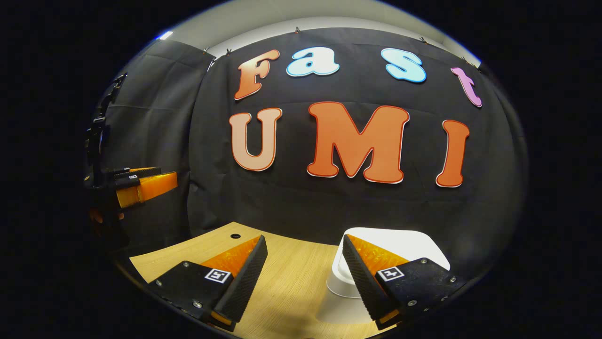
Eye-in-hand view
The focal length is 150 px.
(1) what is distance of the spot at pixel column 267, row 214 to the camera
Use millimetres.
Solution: Maybe 706 millimetres.
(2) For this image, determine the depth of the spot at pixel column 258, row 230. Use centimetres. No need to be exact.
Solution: Estimated at 75 centimetres.
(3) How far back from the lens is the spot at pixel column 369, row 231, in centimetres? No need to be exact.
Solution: Estimated at 29 centimetres.
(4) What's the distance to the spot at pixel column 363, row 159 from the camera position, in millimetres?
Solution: Its depth is about 483 millimetres.
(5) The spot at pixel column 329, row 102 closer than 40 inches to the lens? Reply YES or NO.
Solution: YES
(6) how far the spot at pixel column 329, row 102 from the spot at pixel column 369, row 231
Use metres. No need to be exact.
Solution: The distance is about 0.47 metres.
